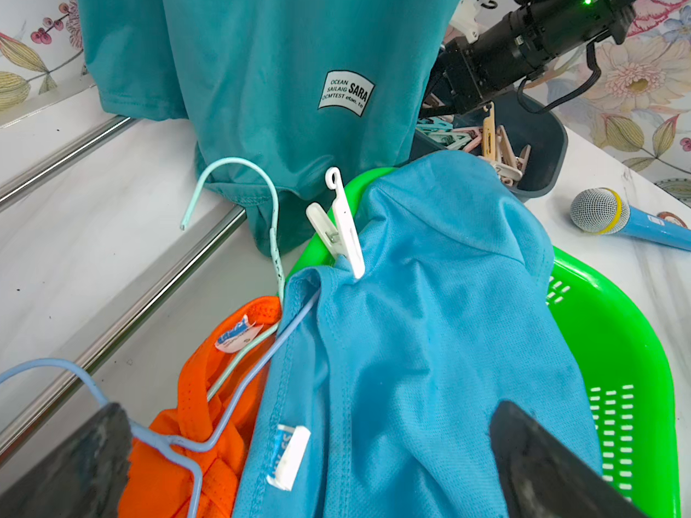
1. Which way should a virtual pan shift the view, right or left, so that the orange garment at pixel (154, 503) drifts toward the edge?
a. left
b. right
b
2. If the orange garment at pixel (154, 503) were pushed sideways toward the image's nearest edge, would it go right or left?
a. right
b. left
b
